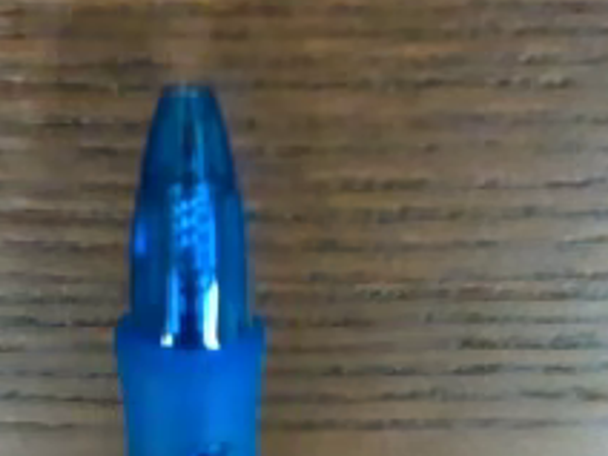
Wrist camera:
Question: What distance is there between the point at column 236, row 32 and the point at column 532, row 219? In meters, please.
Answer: About 0.026 m.

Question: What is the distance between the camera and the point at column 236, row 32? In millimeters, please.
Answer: About 66 mm.

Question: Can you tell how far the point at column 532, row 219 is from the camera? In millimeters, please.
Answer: About 73 mm.

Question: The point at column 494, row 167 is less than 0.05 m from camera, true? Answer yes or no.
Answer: No.

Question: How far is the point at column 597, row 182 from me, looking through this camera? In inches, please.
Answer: About 2.8 in.

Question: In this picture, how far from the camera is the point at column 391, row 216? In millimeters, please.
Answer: About 72 mm.

